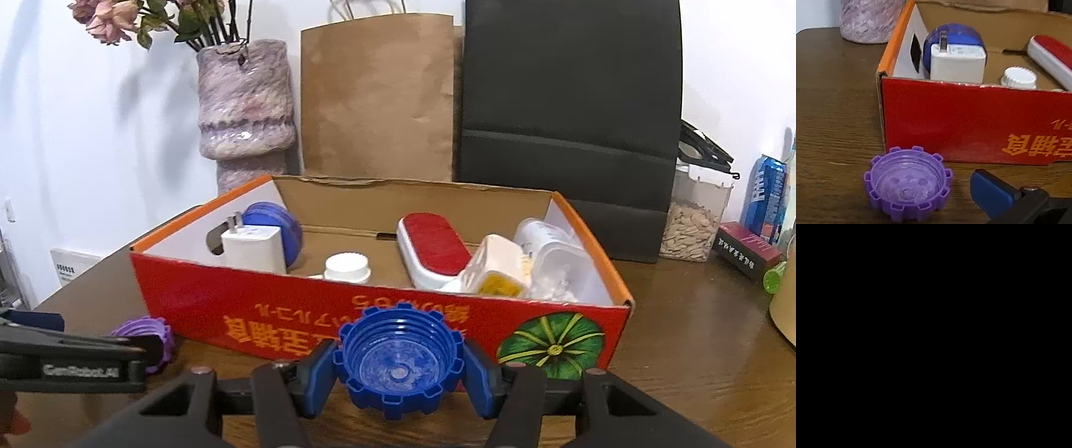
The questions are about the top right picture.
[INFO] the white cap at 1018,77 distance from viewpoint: 291 millimeters
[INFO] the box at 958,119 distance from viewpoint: 179 millimeters
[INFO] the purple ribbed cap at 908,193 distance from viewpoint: 162 millimeters
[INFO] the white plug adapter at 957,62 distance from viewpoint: 243 millimeters
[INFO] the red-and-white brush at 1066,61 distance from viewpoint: 302 millimeters
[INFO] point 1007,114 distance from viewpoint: 174 millimeters
